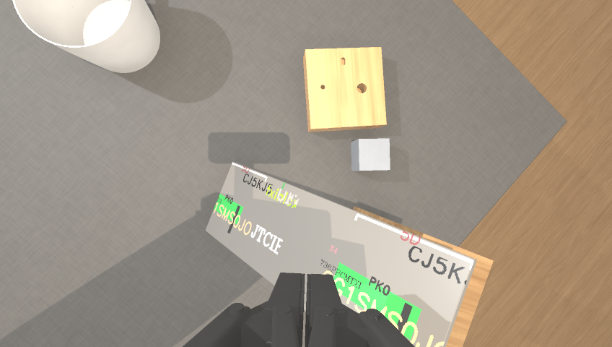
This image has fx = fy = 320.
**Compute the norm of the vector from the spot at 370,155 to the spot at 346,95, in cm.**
7

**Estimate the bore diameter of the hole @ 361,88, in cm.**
1

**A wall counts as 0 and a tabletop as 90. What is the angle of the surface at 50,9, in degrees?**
4

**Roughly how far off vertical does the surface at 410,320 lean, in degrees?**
40

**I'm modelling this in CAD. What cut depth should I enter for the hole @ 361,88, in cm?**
2

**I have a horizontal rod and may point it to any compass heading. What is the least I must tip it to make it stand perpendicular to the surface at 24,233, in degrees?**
90

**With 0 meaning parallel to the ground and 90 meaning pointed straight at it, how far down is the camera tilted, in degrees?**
84

